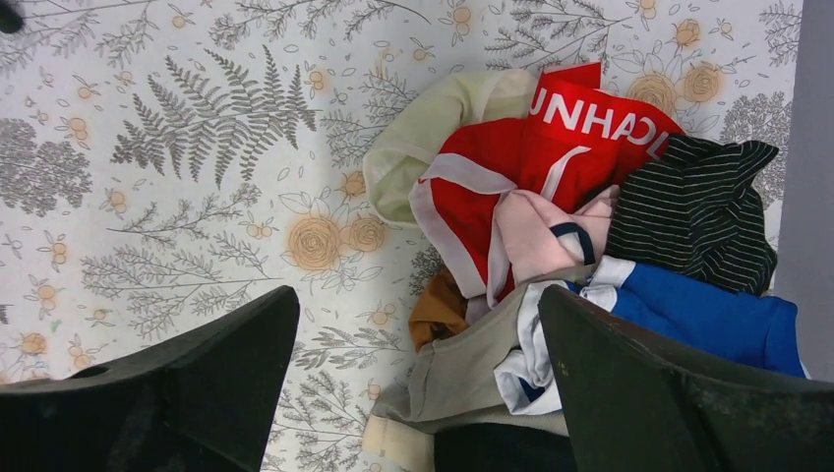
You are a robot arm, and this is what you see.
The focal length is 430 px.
To be horizontally centred in the wrist-camera photo, does the red cloth located at x=565, y=151 need to move right or left?
[A] left
[B] right
[A]
From the red cloth located at x=565, y=151 to the pale green garment located at x=476, y=97: what is the 3D move in camera-relative left/right, up/down and forward/back?
[A] right by 6 cm / up by 4 cm / forward by 2 cm
[B] left by 6 cm / up by 4 cm / forward by 2 cm
[C] left by 6 cm / down by 4 cm / forward by 2 cm
[D] right by 6 cm / down by 4 cm / forward by 2 cm
[B]
